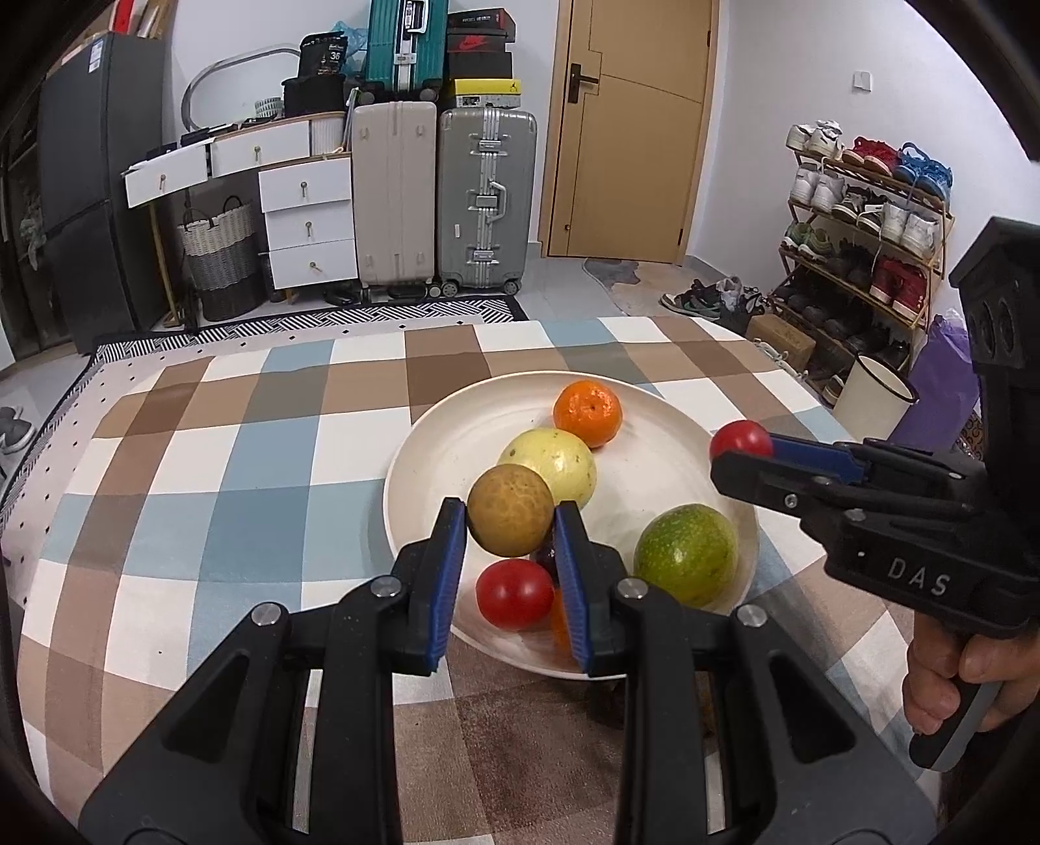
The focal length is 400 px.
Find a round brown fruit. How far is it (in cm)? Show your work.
Pixel: (511, 500)
Opposite edges: (510, 464), (510, 557)
Apparent size = 557 - 464 = 93 px
Real size ≈ 3.0 cm
Distance from the camera = focal length * real size / apparent size = 400 * 3.0 / 93 = 12.9 cm
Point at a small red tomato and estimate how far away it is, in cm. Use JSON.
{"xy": [741, 435], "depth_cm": 12.8}
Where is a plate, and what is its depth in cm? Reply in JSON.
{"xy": [651, 467], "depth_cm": 24.1}
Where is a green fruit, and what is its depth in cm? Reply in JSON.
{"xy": [688, 550], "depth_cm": 15.7}
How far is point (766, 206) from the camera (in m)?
1.611
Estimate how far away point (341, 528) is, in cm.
21.8
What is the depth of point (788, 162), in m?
1.366
